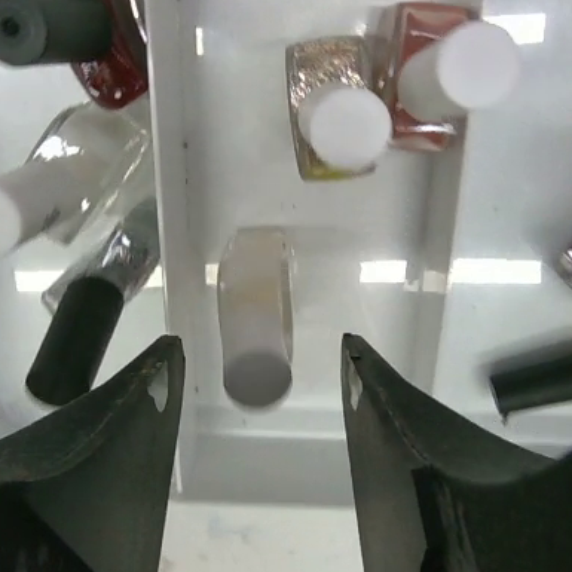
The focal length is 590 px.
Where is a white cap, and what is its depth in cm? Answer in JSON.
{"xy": [470, 67], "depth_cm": 10.4}
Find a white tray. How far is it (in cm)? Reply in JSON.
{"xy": [424, 256], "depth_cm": 19.2}
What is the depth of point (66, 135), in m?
0.15
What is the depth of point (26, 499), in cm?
6.1
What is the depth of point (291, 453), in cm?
21.3
